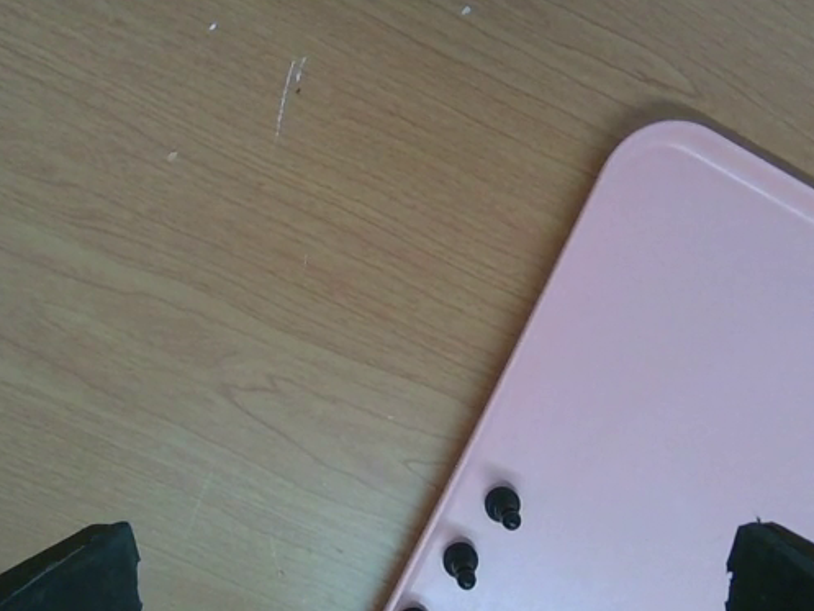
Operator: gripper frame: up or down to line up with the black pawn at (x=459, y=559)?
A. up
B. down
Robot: B. down
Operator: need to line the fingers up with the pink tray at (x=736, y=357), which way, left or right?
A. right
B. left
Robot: A. right
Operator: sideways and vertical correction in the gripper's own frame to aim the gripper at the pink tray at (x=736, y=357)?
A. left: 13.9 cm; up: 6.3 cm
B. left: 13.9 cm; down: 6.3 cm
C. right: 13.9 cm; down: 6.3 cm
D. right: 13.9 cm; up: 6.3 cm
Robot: C. right: 13.9 cm; down: 6.3 cm
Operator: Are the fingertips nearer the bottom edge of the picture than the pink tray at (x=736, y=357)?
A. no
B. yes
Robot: B. yes
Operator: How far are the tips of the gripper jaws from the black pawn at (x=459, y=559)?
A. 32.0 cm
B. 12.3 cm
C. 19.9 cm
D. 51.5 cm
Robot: C. 19.9 cm
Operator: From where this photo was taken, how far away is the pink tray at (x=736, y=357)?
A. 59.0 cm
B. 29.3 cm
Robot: B. 29.3 cm
